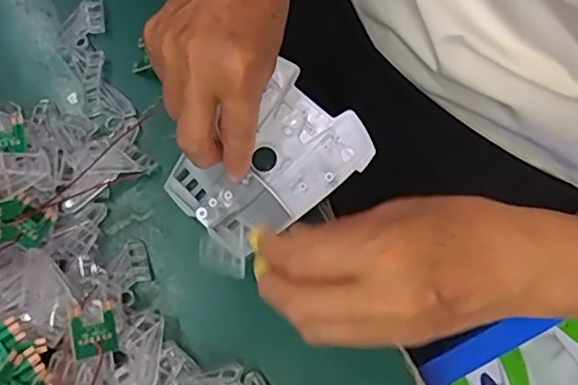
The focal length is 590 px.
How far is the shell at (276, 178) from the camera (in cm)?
36.0
